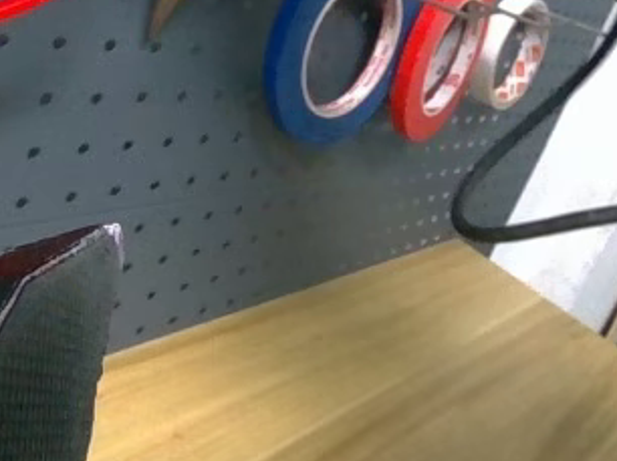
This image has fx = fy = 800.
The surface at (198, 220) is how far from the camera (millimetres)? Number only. 431
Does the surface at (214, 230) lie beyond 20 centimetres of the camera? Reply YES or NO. YES
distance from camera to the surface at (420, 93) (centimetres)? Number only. 48.3
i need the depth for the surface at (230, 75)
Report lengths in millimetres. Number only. 371
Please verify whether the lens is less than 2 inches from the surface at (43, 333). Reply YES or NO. NO
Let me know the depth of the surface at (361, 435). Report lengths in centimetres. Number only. 46.5
